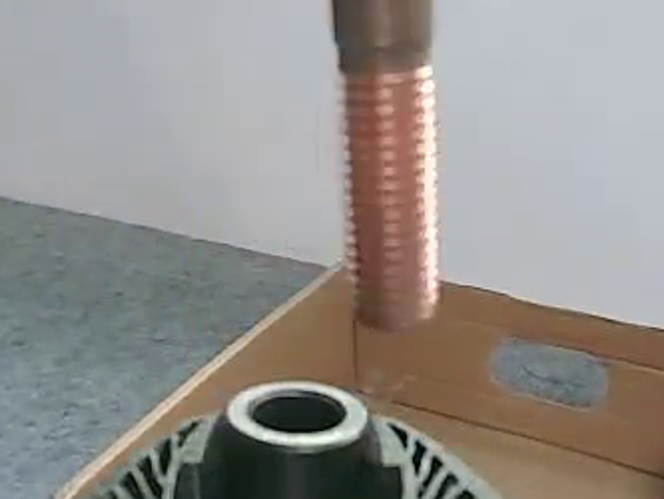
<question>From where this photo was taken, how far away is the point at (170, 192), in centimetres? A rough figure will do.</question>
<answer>61 centimetres</answer>
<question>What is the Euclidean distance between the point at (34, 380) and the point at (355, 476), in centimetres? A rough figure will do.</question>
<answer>34 centimetres</answer>
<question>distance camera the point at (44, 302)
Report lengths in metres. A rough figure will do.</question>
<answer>0.49 metres</answer>
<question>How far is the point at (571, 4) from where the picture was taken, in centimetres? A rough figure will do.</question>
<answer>45 centimetres</answer>
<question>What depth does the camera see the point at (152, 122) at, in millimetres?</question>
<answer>596 millimetres</answer>
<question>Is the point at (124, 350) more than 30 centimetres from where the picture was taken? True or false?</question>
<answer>true</answer>
